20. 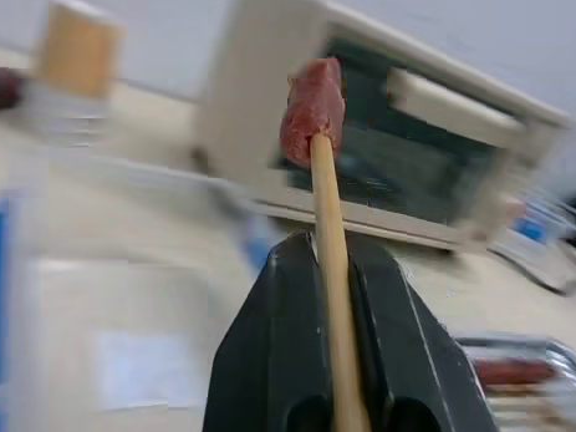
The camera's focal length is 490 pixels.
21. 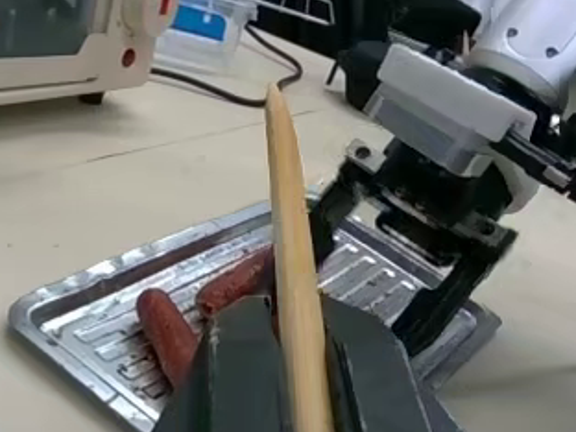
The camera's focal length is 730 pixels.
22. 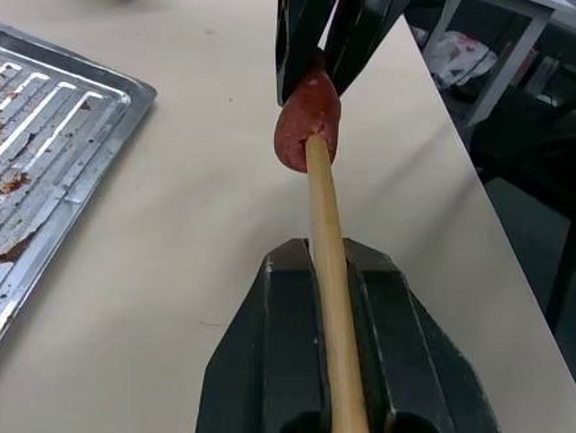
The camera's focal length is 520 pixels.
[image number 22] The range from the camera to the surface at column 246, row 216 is 22 centimeters.
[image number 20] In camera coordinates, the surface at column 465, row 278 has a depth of 50 centimeters.
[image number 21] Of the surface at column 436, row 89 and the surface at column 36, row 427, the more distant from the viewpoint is the surface at column 436, row 89.
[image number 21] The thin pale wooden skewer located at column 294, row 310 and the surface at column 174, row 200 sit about 32 centimeters from each other.
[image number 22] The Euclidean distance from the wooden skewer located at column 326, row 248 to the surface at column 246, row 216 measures 13 centimeters.
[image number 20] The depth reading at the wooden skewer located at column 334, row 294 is 7 centimeters.
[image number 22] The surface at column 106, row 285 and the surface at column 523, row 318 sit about 18 centimeters from each other.
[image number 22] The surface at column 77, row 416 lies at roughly 13 centimeters from the camera.
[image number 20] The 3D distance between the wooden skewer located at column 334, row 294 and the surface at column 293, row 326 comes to 1 centimeter.
